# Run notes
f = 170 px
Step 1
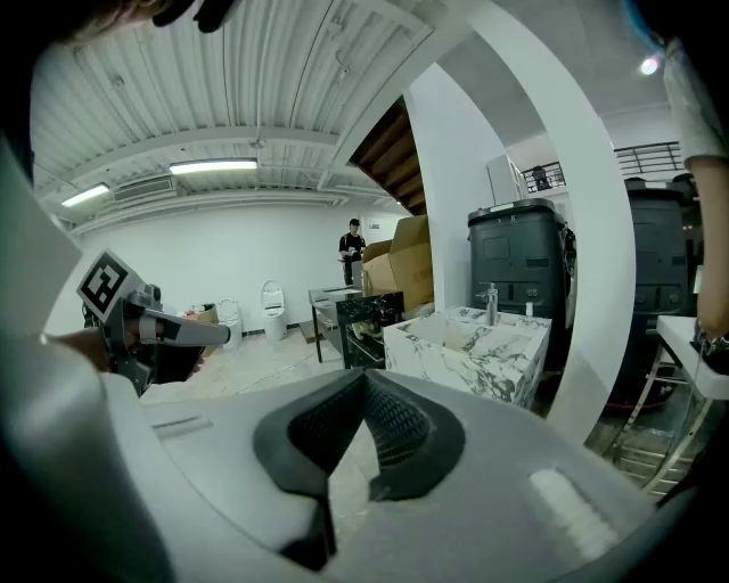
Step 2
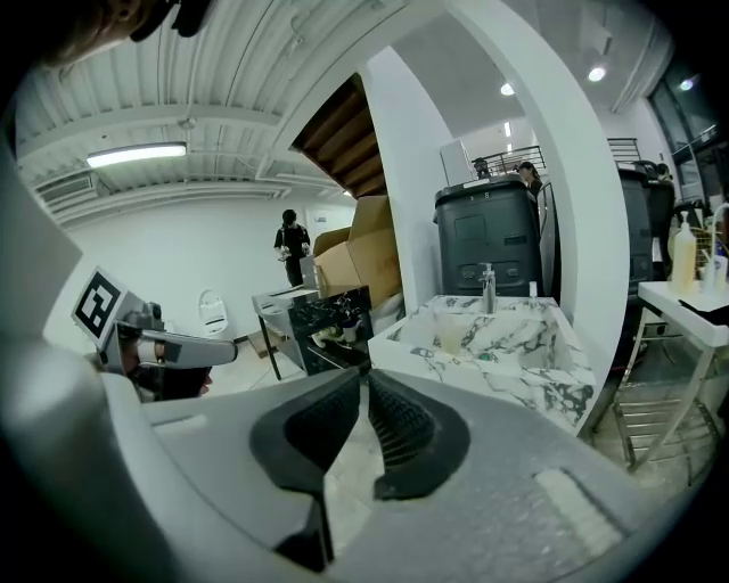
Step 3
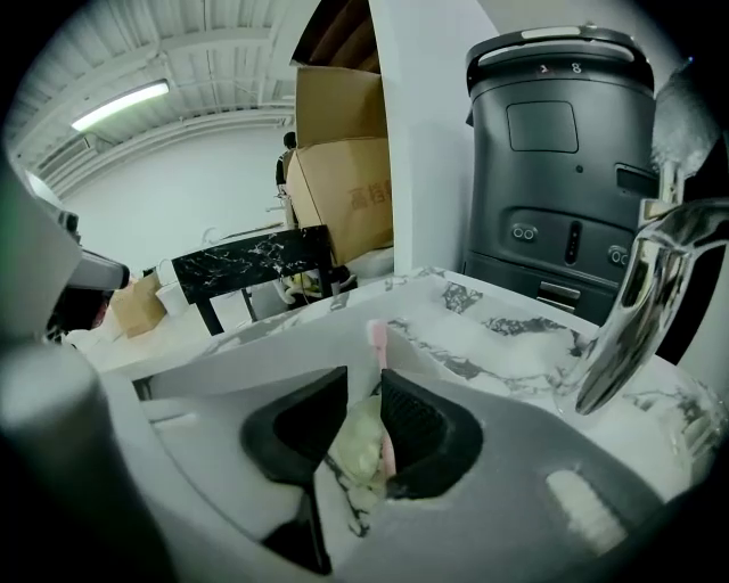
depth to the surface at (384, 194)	2.1 ft
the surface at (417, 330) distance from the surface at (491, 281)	1.2 ft
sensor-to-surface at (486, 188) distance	1.2 ft
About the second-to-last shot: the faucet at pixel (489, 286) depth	1.6 ft
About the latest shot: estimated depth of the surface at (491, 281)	1.3 ft
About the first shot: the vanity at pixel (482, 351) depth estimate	2.0 ft
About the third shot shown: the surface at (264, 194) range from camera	7.3 ft
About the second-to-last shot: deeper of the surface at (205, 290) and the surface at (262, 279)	the surface at (262, 279)
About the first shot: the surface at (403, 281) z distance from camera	4.1 ft
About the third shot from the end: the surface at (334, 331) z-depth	6.1 ft
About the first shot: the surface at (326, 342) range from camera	7.9 ft
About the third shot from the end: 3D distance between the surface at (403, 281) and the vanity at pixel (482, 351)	2.4 ft
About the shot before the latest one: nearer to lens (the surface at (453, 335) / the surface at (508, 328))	the surface at (508, 328)
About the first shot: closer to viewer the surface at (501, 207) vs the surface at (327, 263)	the surface at (501, 207)
